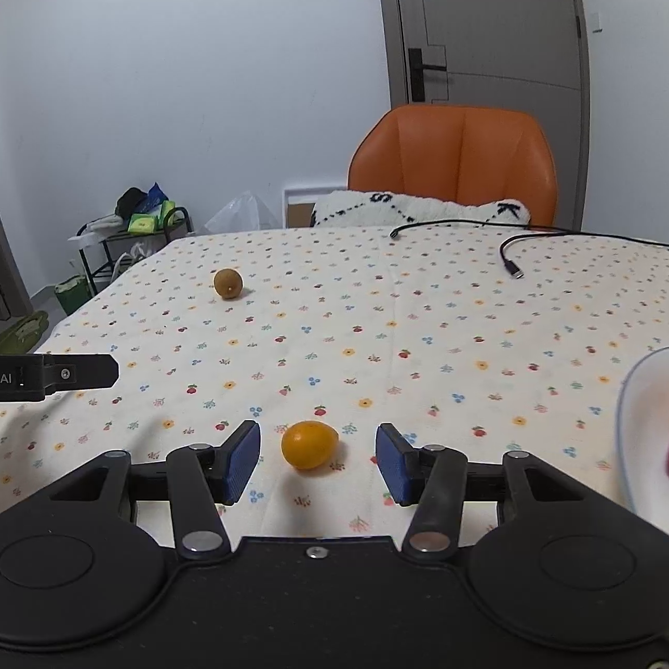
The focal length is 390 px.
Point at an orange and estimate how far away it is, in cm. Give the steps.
Location: (310, 442)
Opposite edges: (284, 432), (330, 455)
Apparent span = sqrt((330 - 284)^2 + (455 - 432)^2) = 51 px
Real span ≈ 2.5 cm
Depth = focal length * real span / apparent span = 390 * 2.5 / 51 = 19.1 cm
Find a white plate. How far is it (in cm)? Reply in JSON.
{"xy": [636, 435], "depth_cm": 13.7}
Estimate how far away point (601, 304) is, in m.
0.282
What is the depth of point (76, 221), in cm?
196.2
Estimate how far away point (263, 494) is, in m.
0.176
